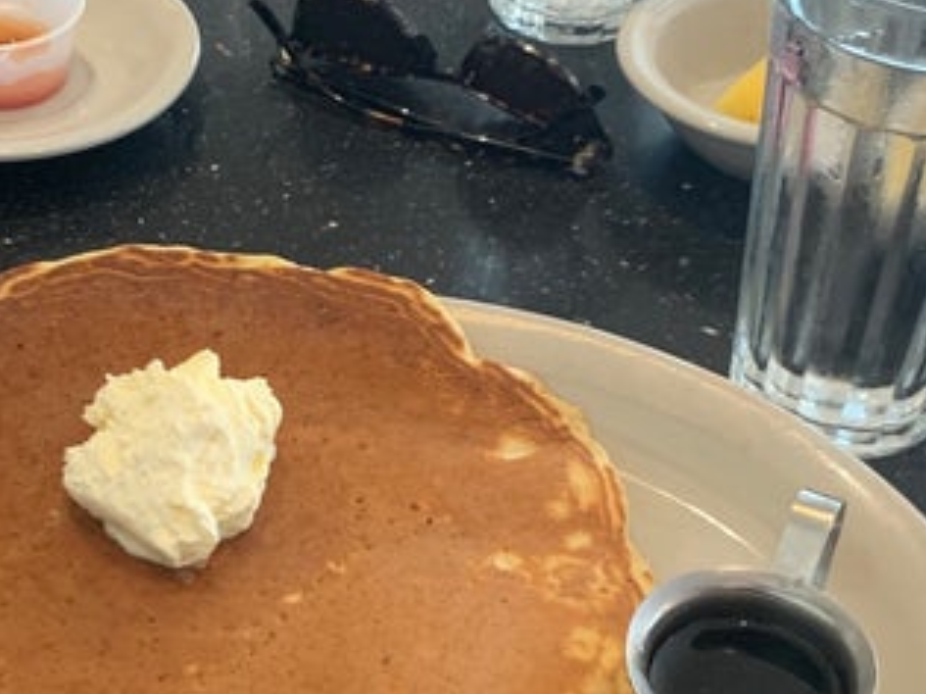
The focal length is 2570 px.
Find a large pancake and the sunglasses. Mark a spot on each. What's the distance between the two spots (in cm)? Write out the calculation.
Large pancake: at (230, 680), depth ≈ 66.1 cm
Sunglasses: at (433, 95), depth ≈ 89.7 cm
Difference in the image plane ≈ 18.8 cm
Depth difference = 89.7 - 66.1 = 23.6 cm
Distance = sqrt(difference in the image plane^2 + depth difference^2) = sqrt(18.8^2 + 23.6^2) = 30.2 cm
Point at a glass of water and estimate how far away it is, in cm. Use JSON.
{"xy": [903, 130], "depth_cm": 72.7}
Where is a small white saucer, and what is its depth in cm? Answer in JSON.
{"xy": [57, 124], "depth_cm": 86.2}
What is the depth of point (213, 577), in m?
0.685
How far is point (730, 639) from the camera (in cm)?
65.4
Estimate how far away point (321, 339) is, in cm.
75.0
